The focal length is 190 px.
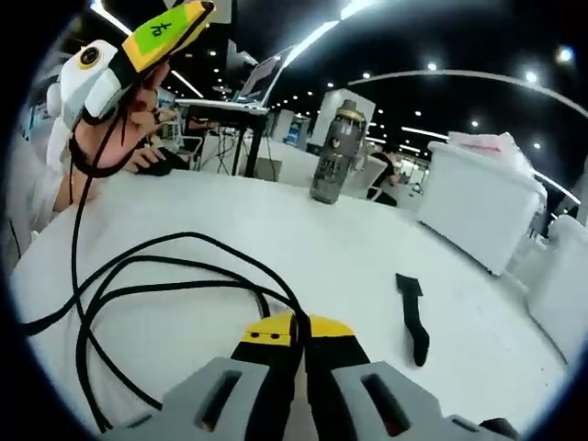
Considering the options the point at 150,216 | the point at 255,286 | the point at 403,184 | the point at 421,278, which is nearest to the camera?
the point at 255,286

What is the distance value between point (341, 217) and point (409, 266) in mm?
171

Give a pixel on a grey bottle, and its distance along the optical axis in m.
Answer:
[335,156], 0.405 m

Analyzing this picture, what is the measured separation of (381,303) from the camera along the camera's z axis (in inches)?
6.76

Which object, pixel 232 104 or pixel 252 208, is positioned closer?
pixel 252 208

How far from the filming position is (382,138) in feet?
16.81

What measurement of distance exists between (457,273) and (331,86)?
5.48 metres

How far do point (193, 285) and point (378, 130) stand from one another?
243.06 inches

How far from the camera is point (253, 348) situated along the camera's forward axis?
0.219ft

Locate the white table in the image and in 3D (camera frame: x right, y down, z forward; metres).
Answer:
(303, 230), at (-0.001, 0.013, 0.283)

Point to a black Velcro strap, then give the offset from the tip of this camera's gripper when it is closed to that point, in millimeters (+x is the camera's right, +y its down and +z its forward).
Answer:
(413, 317), offset (97, 40, 26)

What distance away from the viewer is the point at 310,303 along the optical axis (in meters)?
0.15

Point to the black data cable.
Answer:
(165, 285)

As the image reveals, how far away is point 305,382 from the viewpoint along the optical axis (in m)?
0.08

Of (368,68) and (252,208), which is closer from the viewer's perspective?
(252,208)

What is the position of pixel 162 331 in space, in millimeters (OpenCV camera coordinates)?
(-88, 68, 82)

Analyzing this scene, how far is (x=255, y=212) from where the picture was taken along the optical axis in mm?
288

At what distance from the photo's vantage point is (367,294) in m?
0.18

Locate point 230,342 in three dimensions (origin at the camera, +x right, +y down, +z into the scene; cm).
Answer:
(-4.6, 7.5, 9.7)

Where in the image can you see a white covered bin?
(478,207)

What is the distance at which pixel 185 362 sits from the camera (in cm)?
7.1

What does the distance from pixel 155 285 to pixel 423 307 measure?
0.849 ft
